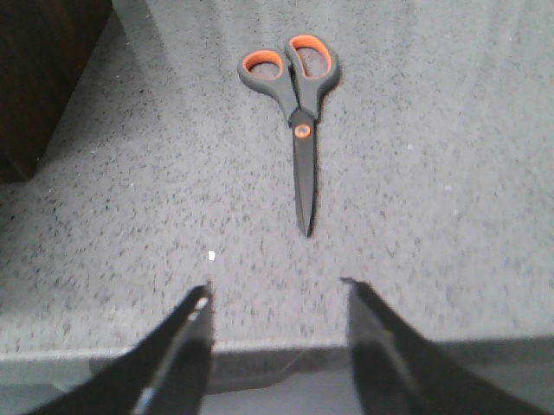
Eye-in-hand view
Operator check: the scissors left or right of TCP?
Horizontally, the scissors is offset from the gripper to the right.
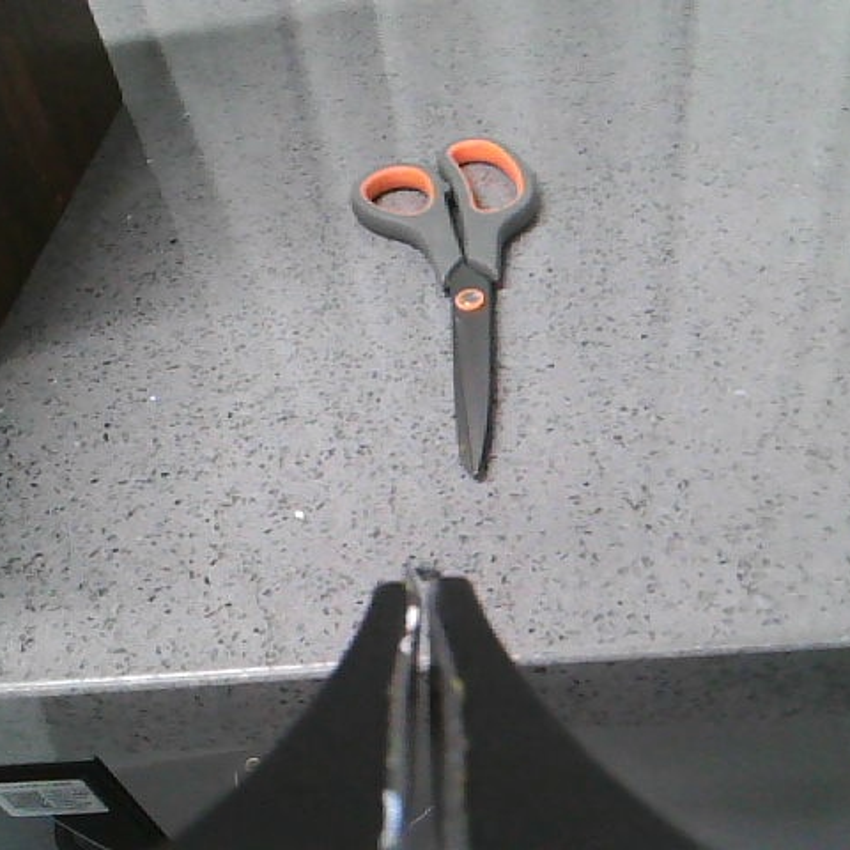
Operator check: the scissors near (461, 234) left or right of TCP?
Horizontally, the scissors near (461, 234) is offset from the gripper to the right.
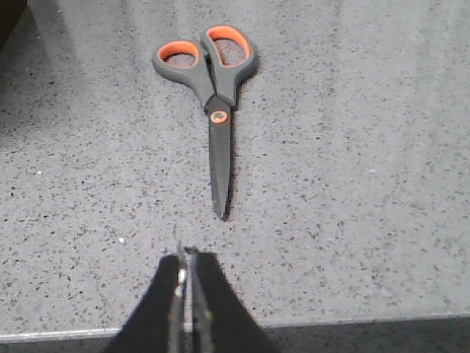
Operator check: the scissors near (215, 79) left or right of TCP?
Horizontally, the scissors near (215, 79) is offset from the gripper to the right.
